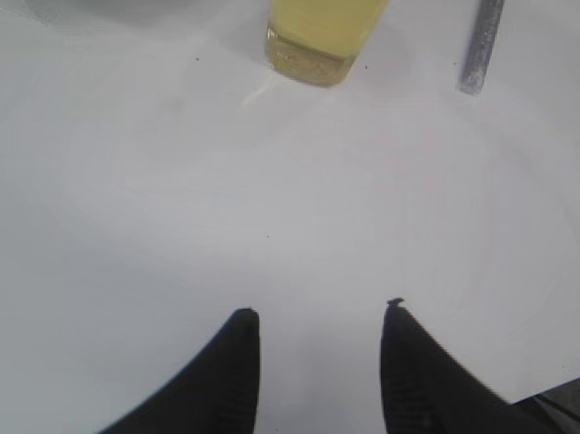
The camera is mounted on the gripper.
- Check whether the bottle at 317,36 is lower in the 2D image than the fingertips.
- no
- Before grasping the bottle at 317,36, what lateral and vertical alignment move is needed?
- left 0.1 cm and up 7.0 cm
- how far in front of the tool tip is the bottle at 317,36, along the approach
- 19.4 cm
